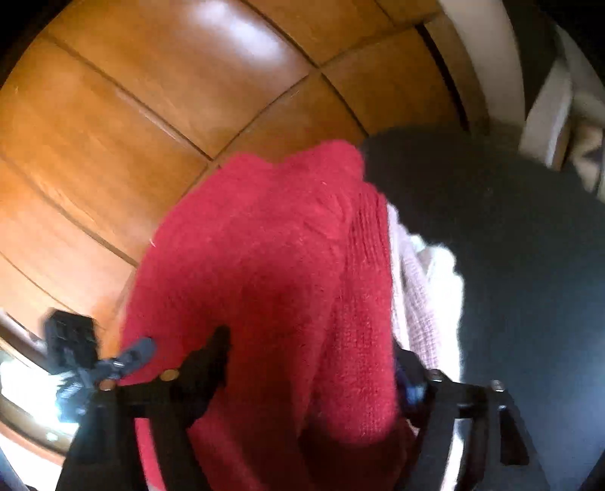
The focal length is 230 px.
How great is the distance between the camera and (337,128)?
581 millimetres

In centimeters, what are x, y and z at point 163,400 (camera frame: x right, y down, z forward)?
(-4.5, 4.4, 5.7)

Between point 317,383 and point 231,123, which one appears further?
point 231,123

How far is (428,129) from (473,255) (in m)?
0.297

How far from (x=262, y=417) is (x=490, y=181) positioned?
0.345m

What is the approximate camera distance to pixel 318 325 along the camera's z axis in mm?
88

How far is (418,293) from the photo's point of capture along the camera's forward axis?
0.394ft

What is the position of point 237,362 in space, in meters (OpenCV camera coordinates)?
(-0.027, 0.041, 0.091)

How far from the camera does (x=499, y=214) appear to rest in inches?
7.68

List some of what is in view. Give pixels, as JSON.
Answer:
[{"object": "dark cloth", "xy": [511, 227]}]

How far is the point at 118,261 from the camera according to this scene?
52.9 centimetres

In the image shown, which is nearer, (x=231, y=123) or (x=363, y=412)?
(x=363, y=412)

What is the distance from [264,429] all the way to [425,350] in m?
0.088

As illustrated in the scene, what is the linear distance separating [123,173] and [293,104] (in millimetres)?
473

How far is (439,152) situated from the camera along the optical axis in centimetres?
30.3

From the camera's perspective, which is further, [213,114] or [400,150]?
[213,114]

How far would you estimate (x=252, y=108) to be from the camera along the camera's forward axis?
0.474 m

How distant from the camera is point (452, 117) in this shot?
2.011 feet
